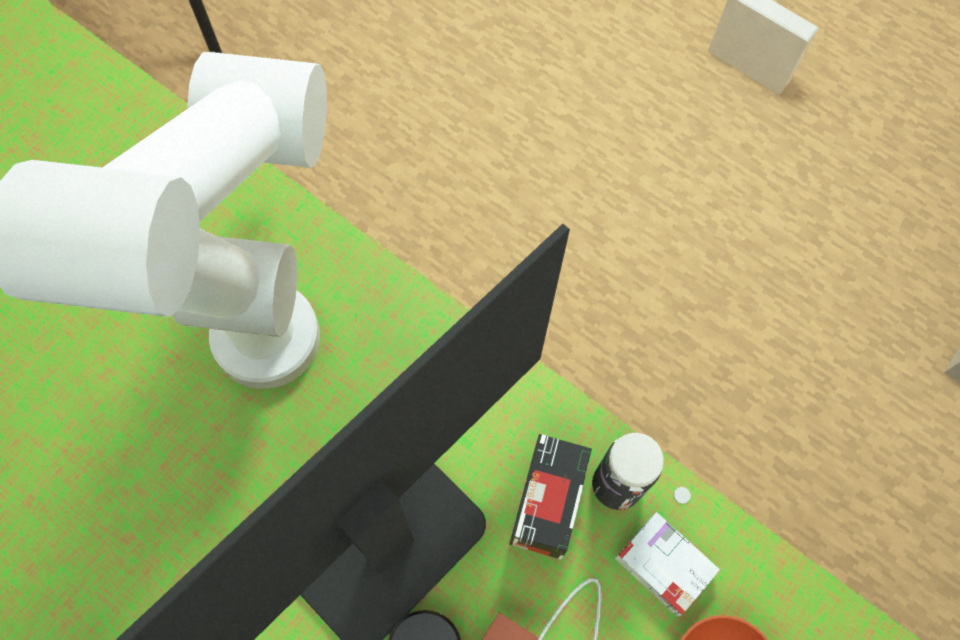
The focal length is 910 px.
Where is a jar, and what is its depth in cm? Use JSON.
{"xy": [627, 471], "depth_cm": 99.1}
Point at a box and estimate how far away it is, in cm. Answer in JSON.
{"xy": [667, 564], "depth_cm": 106.6}
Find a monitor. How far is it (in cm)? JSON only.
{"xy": [361, 496], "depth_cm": 84.5}
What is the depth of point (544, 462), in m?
1.064
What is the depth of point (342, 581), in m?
1.074
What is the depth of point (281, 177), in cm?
128.4
